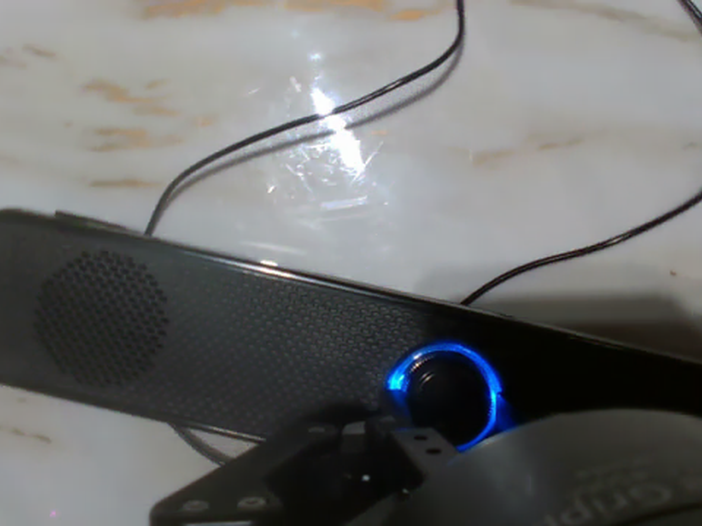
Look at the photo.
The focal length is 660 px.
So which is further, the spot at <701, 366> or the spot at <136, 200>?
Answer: the spot at <136, 200>
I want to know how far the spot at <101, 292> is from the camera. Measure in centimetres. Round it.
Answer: 21 cm
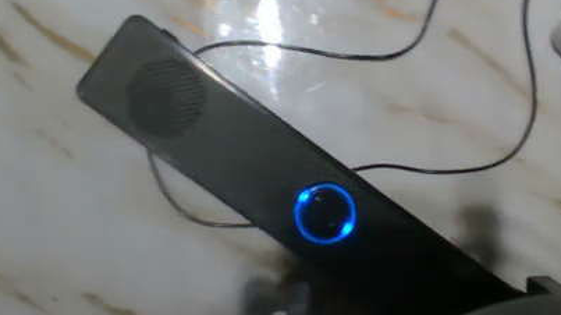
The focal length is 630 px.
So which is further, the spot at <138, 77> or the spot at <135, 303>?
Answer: the spot at <135, 303>
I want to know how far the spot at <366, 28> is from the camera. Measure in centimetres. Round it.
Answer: 42 cm
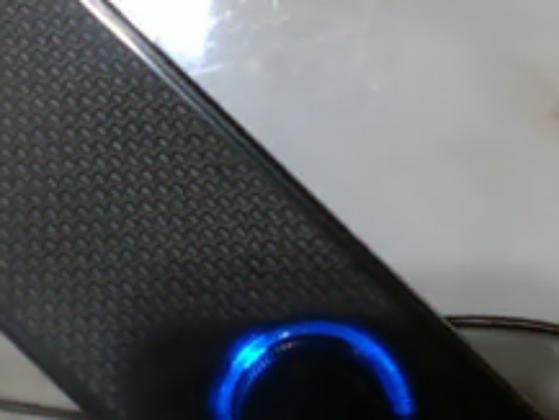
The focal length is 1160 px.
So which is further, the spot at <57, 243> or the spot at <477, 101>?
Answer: the spot at <477, 101>
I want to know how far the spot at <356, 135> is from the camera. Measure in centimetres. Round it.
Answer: 28 cm
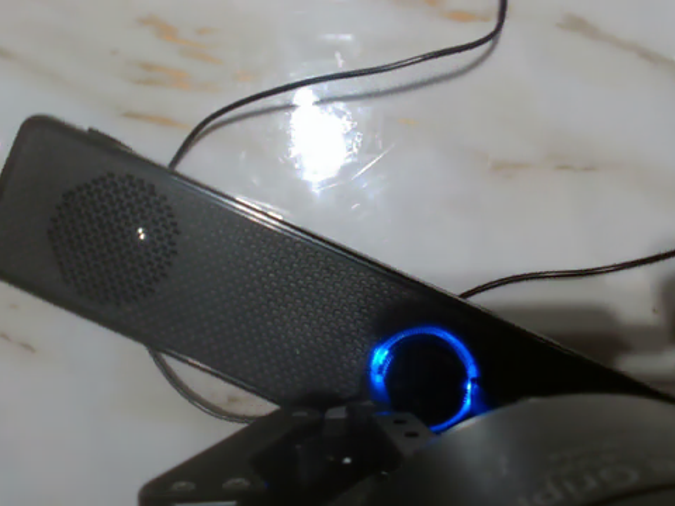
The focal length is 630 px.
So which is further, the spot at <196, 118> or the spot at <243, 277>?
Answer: the spot at <196, 118>
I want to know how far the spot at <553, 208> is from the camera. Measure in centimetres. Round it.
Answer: 26 cm
